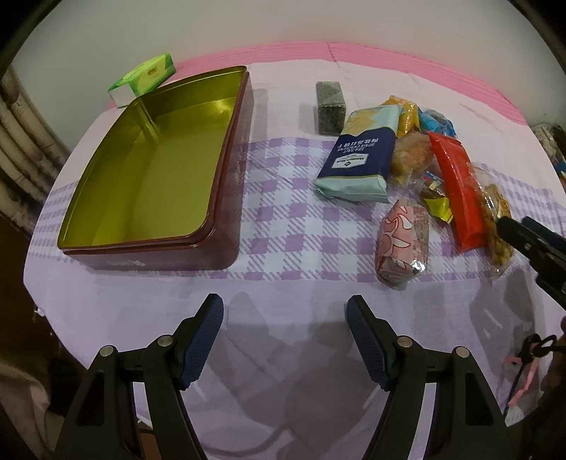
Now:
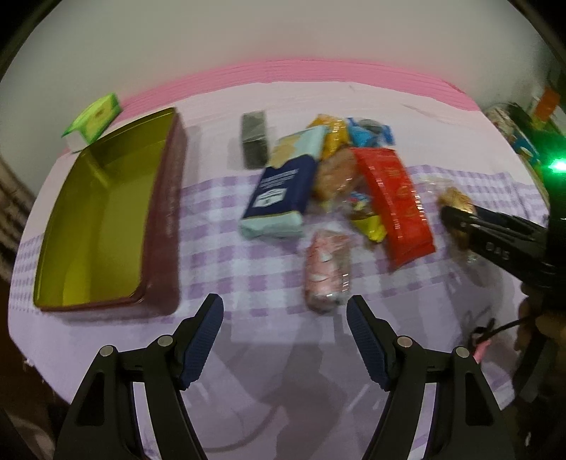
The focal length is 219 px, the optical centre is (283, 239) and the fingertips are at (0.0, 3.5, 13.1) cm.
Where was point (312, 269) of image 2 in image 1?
[395, 234]
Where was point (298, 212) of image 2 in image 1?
[382, 177]
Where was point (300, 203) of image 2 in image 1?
[383, 170]
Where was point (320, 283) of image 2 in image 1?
[402, 250]
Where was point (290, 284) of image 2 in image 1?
[363, 251]
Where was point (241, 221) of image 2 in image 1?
[317, 180]
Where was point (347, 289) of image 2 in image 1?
[425, 261]
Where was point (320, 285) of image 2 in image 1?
[402, 251]
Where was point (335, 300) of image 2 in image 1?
[415, 269]
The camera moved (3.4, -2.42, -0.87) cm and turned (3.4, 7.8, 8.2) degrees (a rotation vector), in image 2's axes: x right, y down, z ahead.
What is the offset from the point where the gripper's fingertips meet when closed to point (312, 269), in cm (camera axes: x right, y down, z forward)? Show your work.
Match in image 1: (395, 234)
Lens distortion: too large to triangulate
Depth ≈ 14.6 cm
Right of the camera = (x - centre x) · depth / focal length = (312 - 283) · 14.6 / 219 = 1.9 cm
Down from the camera = (y - centre y) · depth / focal length = (269 - 239) · 14.6 / 219 = 2.0 cm
From the fingertips = (right, down, depth) - fingertips = (1.9, 2.0, 14.6) - (0.0, 3.5, 13.1) = (1.9, -1.5, 1.5) cm
Would the fingertips close on that exact spot? no
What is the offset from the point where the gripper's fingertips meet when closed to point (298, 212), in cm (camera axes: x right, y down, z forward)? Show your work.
Match in image 1: (382, 177)
Lens distortion: too large to triangulate
Depth ≈ 16.2 cm
Right of the camera = (x - centre x) · depth / focal length = (298 - 283) · 16.2 / 219 = 1.1 cm
Down from the camera = (y - centre y) · depth / focal length = (212 - 239) · 16.2 / 219 = -2.0 cm
From the fingertips = (right, down, depth) - fingertips = (1.1, -2.0, 16.2) - (0.0, 3.5, 13.1) = (1.1, -5.5, 3.1) cm
Would the fingertips close on that exact spot? no
